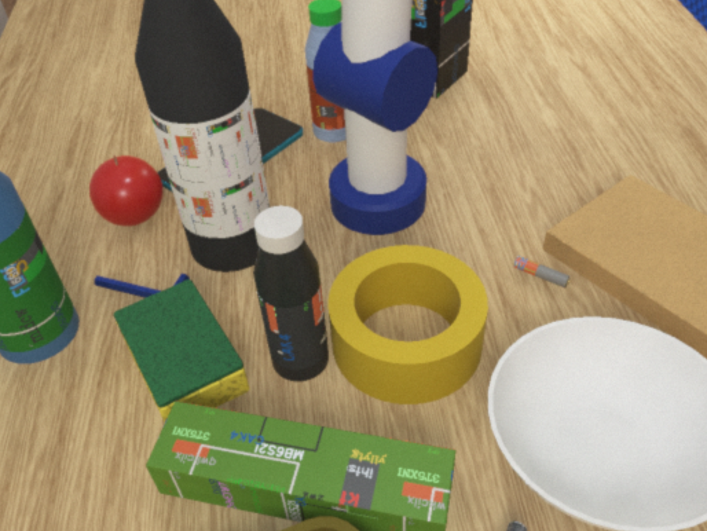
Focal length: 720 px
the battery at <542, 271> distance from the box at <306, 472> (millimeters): 263
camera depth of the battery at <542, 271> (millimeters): 583
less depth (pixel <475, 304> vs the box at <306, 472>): box at <306, 472>
